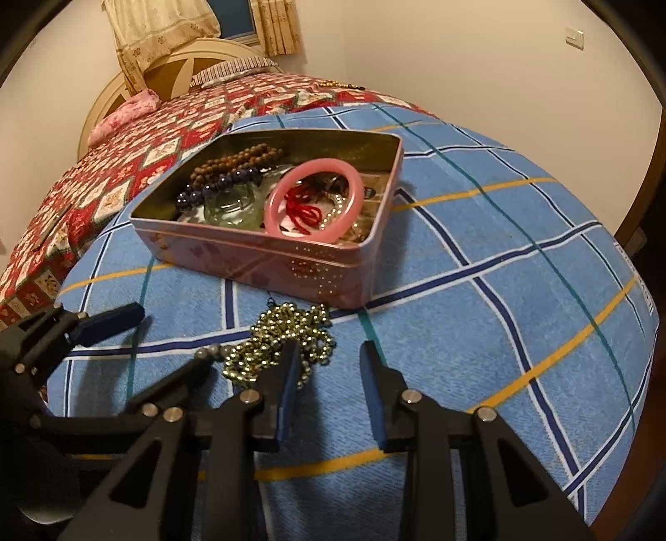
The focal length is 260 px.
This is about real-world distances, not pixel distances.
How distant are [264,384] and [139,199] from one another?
31.1 cm

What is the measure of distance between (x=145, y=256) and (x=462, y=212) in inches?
11.04

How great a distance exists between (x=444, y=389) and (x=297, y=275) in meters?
0.10

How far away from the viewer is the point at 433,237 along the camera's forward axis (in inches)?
6.68

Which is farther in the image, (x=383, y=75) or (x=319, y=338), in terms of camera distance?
(x=383, y=75)

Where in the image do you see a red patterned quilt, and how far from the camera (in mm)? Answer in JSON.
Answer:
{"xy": [125, 167], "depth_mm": 382}

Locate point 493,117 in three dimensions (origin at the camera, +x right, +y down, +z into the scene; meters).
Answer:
(0.820, -0.809, 0.834)

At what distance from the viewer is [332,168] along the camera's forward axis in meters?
0.18

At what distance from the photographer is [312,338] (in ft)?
0.43

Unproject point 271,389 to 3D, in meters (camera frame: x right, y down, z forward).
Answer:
(-0.019, 0.037, 0.083)

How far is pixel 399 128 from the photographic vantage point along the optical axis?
0.918ft

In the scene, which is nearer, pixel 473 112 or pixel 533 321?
pixel 533 321

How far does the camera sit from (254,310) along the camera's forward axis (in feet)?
0.49

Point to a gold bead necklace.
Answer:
(276, 328)

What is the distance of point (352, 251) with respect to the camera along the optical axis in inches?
4.33

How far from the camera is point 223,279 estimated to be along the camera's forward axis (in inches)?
6.61

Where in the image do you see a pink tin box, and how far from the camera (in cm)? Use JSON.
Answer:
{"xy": [267, 262], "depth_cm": 13.5}

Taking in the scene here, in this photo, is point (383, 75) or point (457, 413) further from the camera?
point (383, 75)

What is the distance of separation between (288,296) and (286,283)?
13 mm

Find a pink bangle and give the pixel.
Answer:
(316,204)

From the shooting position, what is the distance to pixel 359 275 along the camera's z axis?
0.12m
